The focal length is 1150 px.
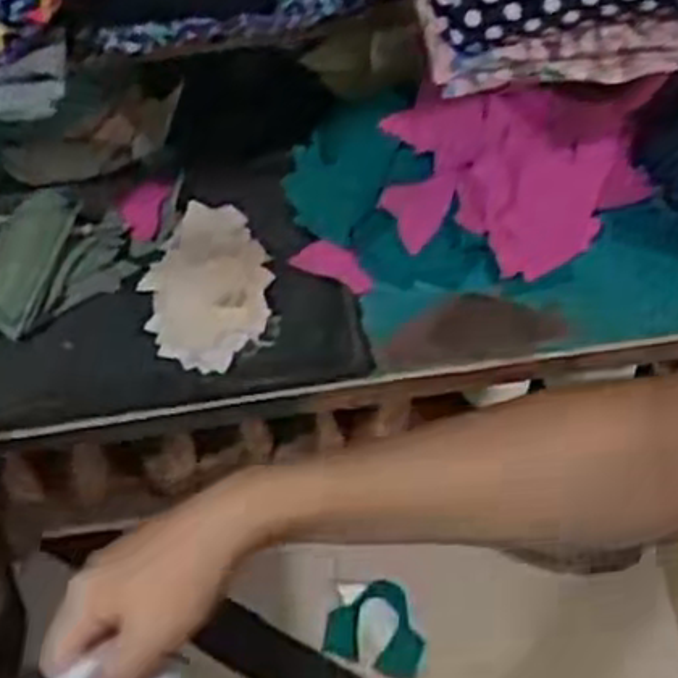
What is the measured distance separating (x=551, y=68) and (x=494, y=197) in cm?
22.8

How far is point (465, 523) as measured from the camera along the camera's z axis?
0.49 metres

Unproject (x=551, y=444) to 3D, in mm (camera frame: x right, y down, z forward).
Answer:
(89, 44, 485)

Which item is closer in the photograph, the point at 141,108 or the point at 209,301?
the point at 209,301

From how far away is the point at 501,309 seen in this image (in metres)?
0.94

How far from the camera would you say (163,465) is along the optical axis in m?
1.09

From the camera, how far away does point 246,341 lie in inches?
34.90

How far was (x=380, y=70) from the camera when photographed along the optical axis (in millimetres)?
1064

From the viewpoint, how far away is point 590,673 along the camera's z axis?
1.39 meters

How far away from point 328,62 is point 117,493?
45.6 cm

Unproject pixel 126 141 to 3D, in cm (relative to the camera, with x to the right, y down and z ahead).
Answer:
(-19.8, -18.4, 106.5)

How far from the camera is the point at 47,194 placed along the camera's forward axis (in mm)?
986

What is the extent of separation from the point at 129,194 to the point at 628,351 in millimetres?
436

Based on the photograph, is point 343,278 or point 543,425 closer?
point 543,425

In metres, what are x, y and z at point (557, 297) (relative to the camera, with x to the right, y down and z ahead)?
(0.178, -0.034, 0.940)

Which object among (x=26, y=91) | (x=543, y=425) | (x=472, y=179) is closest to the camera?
(x=543, y=425)

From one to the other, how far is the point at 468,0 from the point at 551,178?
0.30 metres

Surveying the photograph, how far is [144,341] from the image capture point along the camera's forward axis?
2.964 ft

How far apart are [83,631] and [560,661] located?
0.99m

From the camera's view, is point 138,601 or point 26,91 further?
point 26,91

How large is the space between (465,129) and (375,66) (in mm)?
125

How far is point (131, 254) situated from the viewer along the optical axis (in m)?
0.97

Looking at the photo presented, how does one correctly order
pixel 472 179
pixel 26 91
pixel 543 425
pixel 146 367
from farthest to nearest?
pixel 472 179
pixel 146 367
pixel 26 91
pixel 543 425
